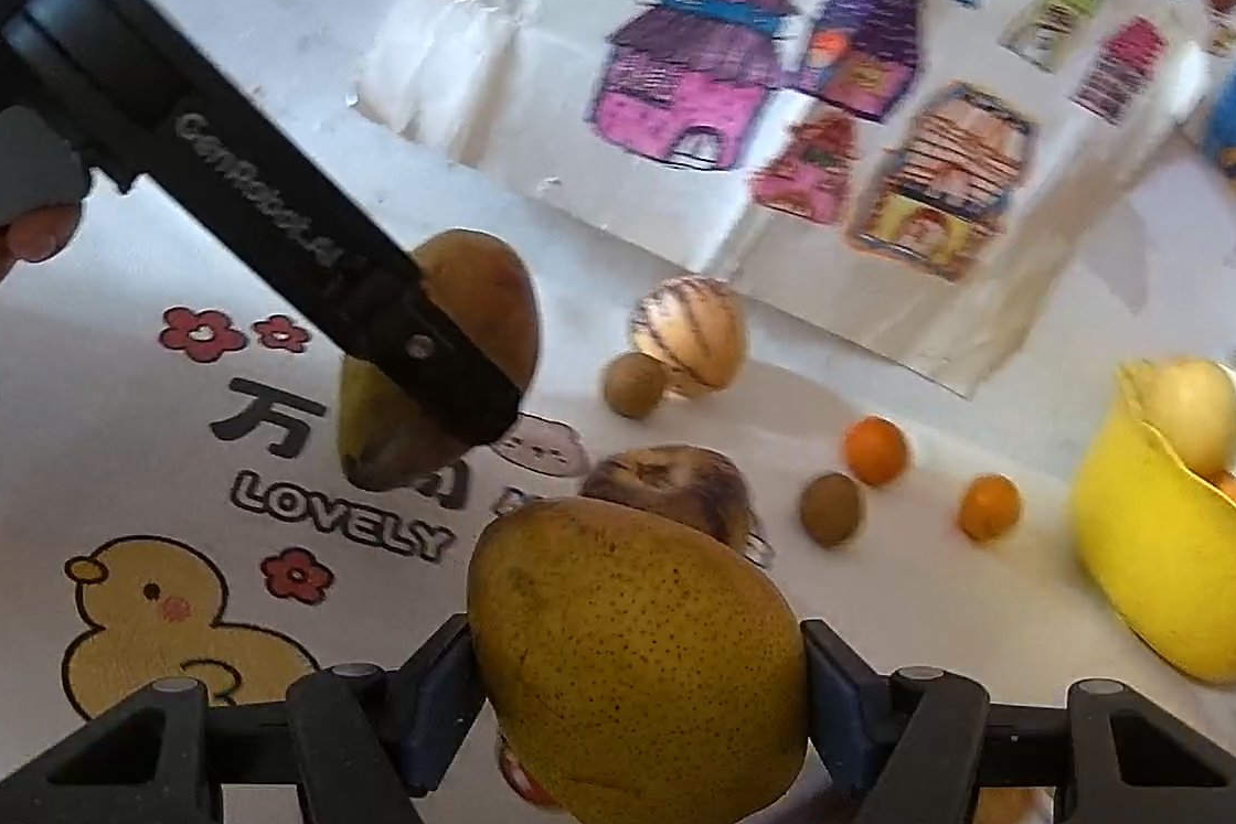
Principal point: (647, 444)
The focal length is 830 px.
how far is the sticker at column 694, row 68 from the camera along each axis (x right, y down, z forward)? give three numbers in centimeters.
(2.5, -16.4, 34.1)

